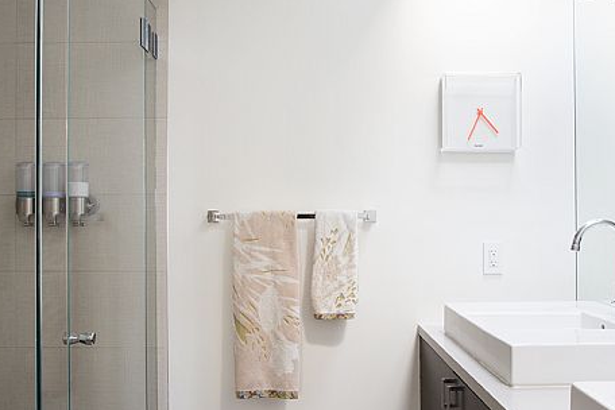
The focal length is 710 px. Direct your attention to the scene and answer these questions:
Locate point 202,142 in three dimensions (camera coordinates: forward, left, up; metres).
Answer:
(2.57, 0.38, 0.23)

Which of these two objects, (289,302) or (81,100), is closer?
(81,100)

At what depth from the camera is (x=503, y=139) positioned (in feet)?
8.48

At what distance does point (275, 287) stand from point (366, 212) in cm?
42

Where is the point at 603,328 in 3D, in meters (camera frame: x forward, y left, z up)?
(2.15, -0.89, -0.37)

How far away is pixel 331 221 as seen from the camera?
2519 mm

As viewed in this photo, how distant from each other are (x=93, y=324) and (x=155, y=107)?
1.01 meters

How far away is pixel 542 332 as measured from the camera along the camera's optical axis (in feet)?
7.00

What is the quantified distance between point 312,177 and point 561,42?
3.39 ft

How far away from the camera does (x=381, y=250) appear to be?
2.59 meters

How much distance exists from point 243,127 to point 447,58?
0.78 meters

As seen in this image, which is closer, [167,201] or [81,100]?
[81,100]

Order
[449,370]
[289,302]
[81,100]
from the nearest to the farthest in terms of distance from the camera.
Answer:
[81,100] < [449,370] < [289,302]

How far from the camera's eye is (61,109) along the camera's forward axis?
1546 mm

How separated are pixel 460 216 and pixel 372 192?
332 millimetres

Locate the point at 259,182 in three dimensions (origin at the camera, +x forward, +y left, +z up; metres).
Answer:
(2.58, 0.17, 0.08)

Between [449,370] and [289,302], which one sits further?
[289,302]

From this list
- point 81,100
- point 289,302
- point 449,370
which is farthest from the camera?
point 289,302

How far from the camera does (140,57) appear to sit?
2.31 meters

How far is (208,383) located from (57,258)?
3.90ft

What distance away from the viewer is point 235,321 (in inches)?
98.2

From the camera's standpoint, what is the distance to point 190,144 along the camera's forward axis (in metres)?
2.57

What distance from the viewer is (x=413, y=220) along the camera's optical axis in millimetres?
2600
